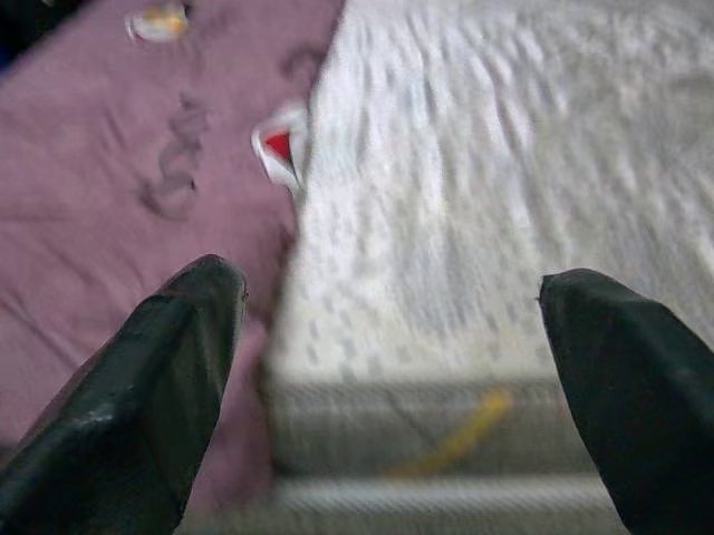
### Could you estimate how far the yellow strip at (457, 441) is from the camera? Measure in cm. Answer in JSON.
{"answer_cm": 25}

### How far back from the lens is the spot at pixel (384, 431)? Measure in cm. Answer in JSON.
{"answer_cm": 26}

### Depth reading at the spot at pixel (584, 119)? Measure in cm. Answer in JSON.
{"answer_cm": 45}

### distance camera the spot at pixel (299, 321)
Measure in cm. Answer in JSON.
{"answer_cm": 29}

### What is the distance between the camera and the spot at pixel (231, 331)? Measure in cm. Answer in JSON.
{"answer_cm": 9}

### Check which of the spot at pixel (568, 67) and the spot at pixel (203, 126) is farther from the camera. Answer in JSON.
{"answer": "spot at pixel (568, 67)"}

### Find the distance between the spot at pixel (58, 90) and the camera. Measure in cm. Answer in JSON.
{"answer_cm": 50}

